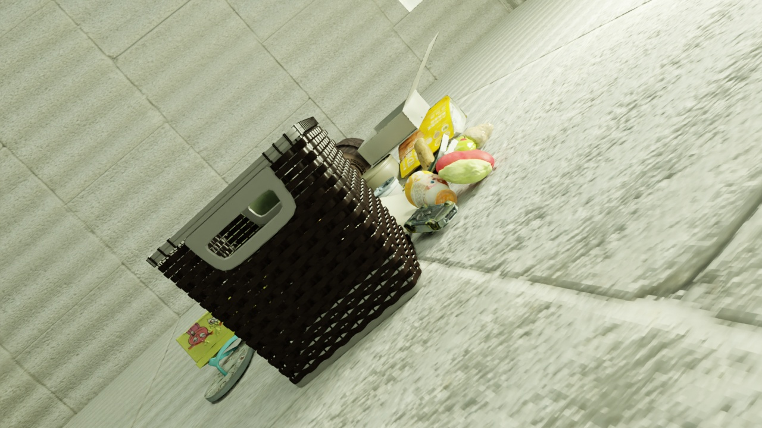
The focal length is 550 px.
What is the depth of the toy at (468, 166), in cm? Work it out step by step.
Endpoints: (435, 169), (494, 163)
Physical size ≈ 9.4 cm
Size in the image = √((494 - 435)² + (169 - 163)²) = 59 px
Depth = focal length · physical size / size in the image = 550 · 9.4 / 59 = 87.6 cm
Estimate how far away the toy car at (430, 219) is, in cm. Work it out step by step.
Endpoints: (403, 225), (456, 213)
Physical size ≈ 8.1 cm
Size in the image = √((456 - 403)² + (225 - 213)²) = 54 px
Depth = focal length · physical size / size in the image = 550 · 8.1 / 54 = 82.5 cm
